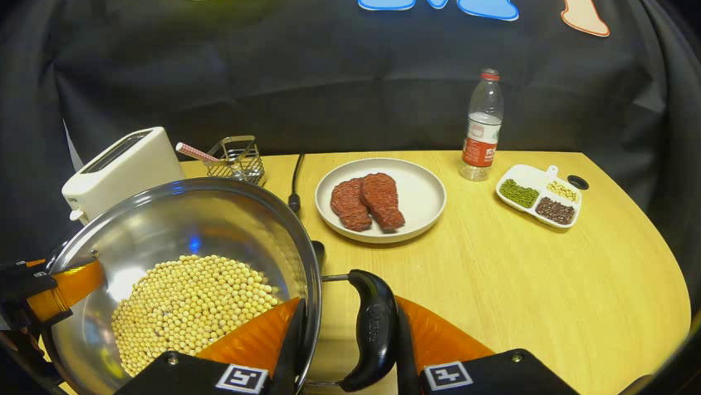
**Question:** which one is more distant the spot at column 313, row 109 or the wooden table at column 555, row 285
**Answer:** I'd go with the spot at column 313, row 109.

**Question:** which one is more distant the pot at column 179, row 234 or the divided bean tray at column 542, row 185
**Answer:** I'd go with the divided bean tray.

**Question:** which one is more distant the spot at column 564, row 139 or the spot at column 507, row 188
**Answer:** I'd go with the spot at column 564, row 139.

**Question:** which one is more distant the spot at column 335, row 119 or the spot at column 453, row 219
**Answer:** I'd go with the spot at column 335, row 119.

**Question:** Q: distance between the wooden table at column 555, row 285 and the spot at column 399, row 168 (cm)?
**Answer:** About 35.0 centimetres, straight-line.

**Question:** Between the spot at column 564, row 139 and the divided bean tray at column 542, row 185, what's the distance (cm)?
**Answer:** 25.6 centimetres

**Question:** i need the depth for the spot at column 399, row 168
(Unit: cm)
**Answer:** The spot at column 399, row 168 sits about 48.3 centimetres away.

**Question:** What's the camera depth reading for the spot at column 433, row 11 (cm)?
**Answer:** Depth: 37.6 centimetres.

